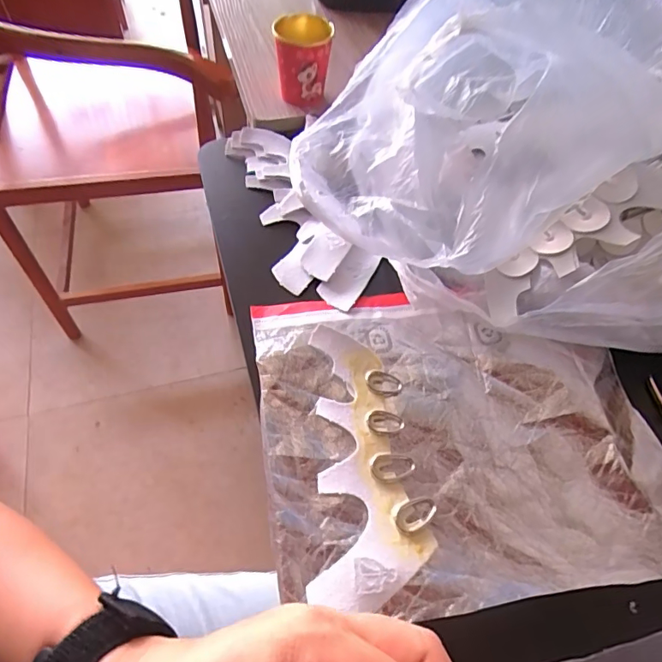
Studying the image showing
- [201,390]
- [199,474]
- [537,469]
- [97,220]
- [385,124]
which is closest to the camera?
[537,469]

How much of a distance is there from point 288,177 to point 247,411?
759 mm

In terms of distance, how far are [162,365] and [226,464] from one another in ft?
1.054

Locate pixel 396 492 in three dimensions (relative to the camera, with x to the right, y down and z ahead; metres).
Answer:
(0.045, 0.113, 0.335)

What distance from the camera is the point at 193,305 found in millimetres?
1294

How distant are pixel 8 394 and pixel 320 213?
109.6 cm

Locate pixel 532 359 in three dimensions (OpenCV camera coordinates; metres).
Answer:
(0.168, 0.024, 0.405)

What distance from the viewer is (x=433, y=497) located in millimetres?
337

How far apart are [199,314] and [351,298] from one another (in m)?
0.947

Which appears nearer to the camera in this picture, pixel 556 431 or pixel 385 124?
pixel 556 431

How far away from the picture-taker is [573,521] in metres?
0.338

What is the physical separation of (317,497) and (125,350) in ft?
3.348

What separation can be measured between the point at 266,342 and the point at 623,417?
290mm

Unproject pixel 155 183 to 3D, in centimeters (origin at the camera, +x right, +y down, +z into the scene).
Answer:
(-33.2, -27.8, 91.4)

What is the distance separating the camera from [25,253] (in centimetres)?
101.3

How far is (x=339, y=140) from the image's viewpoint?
0.458 metres

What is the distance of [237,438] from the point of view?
1.103m

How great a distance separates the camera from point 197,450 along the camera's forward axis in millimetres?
1075

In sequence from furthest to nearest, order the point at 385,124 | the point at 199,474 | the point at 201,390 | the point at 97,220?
the point at 97,220
the point at 201,390
the point at 199,474
the point at 385,124

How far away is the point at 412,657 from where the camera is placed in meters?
0.177

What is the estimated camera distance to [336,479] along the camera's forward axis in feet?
1.099

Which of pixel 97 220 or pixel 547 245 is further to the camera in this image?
pixel 97 220

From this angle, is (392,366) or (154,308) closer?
(392,366)
